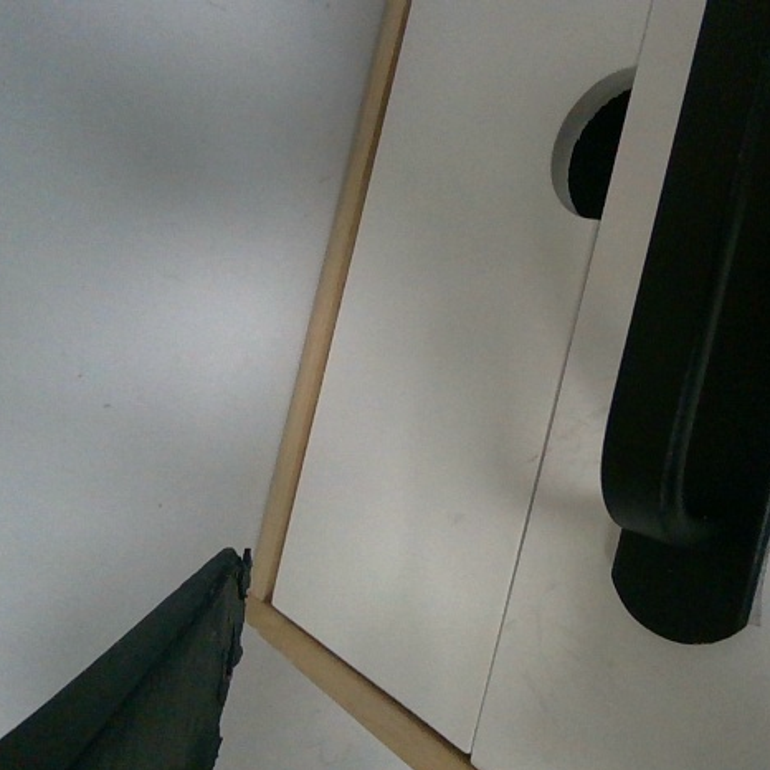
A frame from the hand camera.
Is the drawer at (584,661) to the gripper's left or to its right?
right
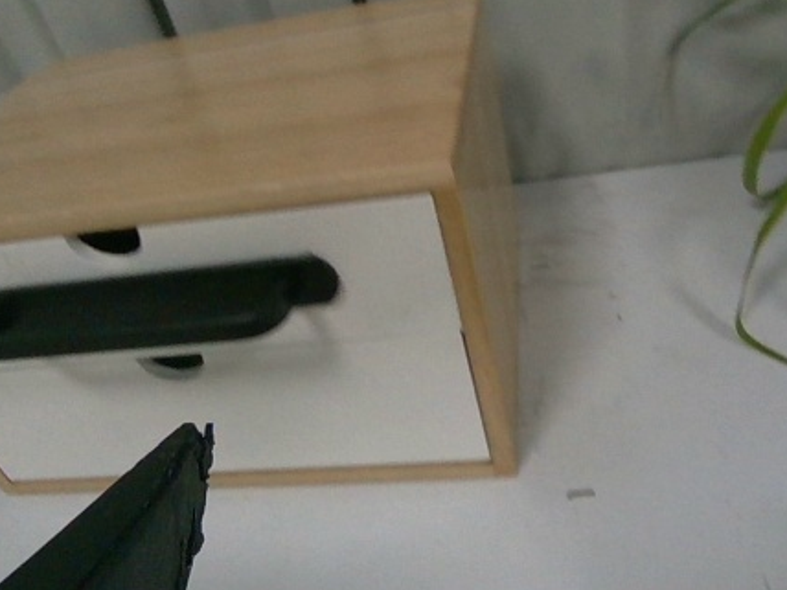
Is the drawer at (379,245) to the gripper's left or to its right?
left
